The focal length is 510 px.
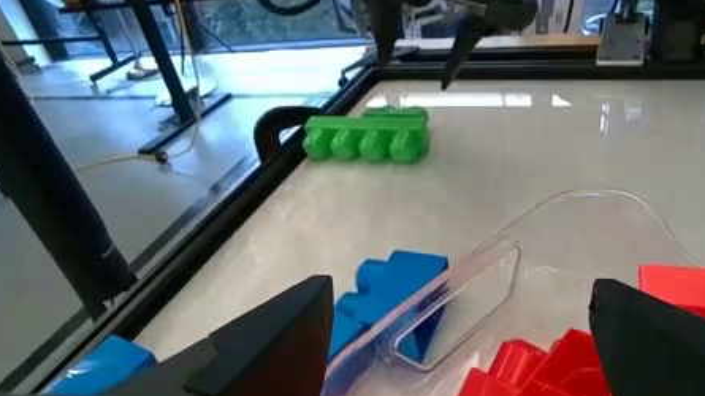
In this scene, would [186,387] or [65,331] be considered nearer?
[186,387]

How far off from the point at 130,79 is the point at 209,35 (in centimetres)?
66.3

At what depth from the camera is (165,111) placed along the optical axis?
3.163m

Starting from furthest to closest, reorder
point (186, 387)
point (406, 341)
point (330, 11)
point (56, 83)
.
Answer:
point (56, 83) → point (330, 11) → point (406, 341) → point (186, 387)

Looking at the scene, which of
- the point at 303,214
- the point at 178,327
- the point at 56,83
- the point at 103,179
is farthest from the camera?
the point at 56,83

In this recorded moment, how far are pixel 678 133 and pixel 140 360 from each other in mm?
462

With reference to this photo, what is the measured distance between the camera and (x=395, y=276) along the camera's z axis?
31.4 centimetres

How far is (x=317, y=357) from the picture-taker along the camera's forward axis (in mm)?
96

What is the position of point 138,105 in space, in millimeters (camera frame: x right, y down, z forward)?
(-1333, -579, 3370)

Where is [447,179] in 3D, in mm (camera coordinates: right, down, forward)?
(85, -16, 452)

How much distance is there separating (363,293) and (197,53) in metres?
3.886

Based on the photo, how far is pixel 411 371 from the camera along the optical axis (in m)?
0.291

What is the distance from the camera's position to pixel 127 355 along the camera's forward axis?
11.99 inches

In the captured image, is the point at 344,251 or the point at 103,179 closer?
the point at 344,251

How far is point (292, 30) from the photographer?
136.19 inches

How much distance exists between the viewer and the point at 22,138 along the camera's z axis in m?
1.202

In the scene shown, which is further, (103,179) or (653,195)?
(103,179)

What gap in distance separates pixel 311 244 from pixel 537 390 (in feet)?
0.817

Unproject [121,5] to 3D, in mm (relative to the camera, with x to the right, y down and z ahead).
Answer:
(-951, -796, 2236)

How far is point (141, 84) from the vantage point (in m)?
3.710

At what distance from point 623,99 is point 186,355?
1.800 feet

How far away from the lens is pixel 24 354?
1693 mm

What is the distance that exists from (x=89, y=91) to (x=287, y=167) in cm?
384.8
